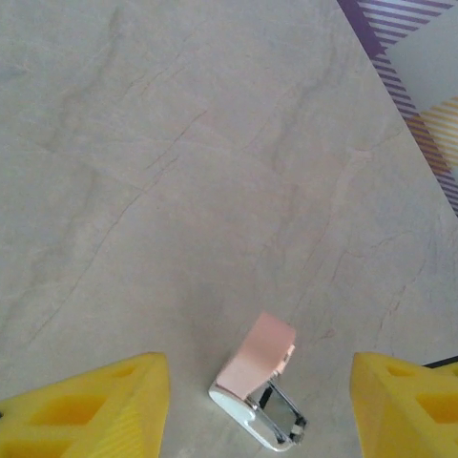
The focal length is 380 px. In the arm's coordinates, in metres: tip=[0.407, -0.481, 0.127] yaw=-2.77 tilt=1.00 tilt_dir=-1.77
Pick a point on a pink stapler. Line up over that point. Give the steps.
Pink stapler: at (244, 388)
Where the gripper would land: (116, 368)
Gap right in the image ≈ 0.042 m
Gap up in the image ≈ -0.009 m
Image right, in the arm's axes = (cos(yaw), sin(yaw)) = (cos(-2.77), sin(-2.77)) = (-0.932, -0.363)
Image up, in the arm's axes = (-sin(yaw), cos(yaw)) = (0.363, -0.932)
Move = gap right × image right + gap up × image up = 0.042 × (-0.932, -0.363) + (-0.009) × (0.363, -0.932) = (-0.042, -0.007) m
New position = tip + move = (0.407, -0.481) + (-0.042, -0.007) = (0.365, -0.488) m
Length of the move = √((-0.042)² + (-0.007)²) = 0.043 m
Lined up already (within 0.02 m)? 0.043 ≥ 0.02, so no
